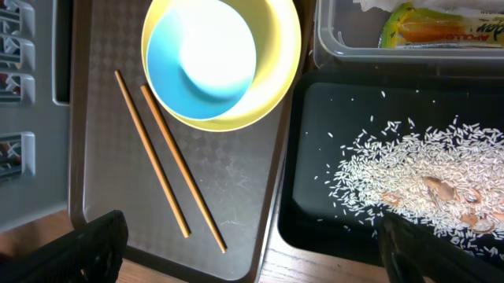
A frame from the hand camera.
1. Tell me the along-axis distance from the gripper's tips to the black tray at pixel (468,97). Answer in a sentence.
In the pointing direction, the distance still to close between the jaws and the black tray at pixel (468,97) is 16.8 centimetres.
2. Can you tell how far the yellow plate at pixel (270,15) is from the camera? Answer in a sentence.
In camera coordinates, the yellow plate at pixel (270,15) has a depth of 27.3 centimetres.
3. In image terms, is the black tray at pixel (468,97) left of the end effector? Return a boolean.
false
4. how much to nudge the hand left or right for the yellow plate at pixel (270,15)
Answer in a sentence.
Measured left/right from the fingertips, the yellow plate at pixel (270,15) sits 2.1 centimetres right.
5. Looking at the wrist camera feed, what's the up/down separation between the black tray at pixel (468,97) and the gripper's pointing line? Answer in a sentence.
In the eye-in-hand camera, the up/down gap between the gripper's aim and the black tray at pixel (468,97) is 0.7 centimetres up.
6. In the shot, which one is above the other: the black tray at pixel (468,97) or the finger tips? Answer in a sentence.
The black tray at pixel (468,97) appears above the finger tips in the shot.
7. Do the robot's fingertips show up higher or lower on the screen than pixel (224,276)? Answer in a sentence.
In the frame, the robot's fingertips appear higher than pixel (224,276).
